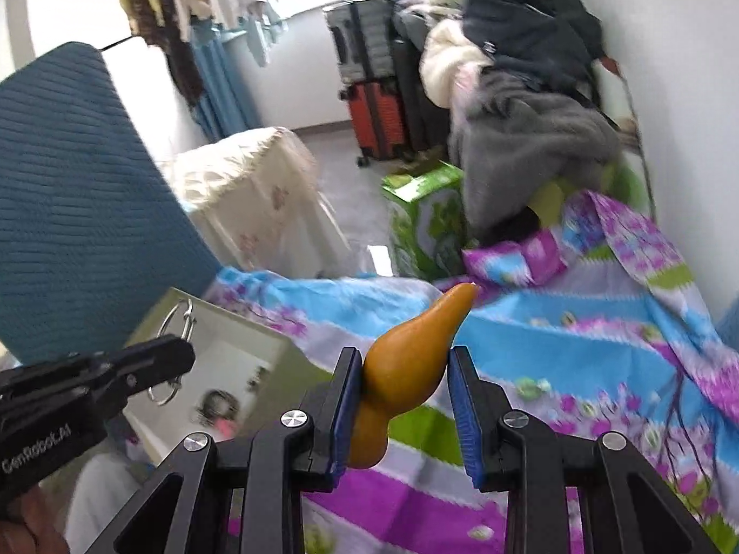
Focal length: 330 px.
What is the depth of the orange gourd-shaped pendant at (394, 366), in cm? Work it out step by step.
Real span ≈ 2.8 cm
Edges: (366, 353), (437, 388)
Span in pixels = √((437 - 366)² + (388 - 353)²) = 79 px
Distance from the camera = focal length · real span / span in pixels = 330 · 2.8 / 79 = 11.7 cm
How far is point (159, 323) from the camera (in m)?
0.35
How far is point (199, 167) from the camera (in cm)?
57.8
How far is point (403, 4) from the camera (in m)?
1.22
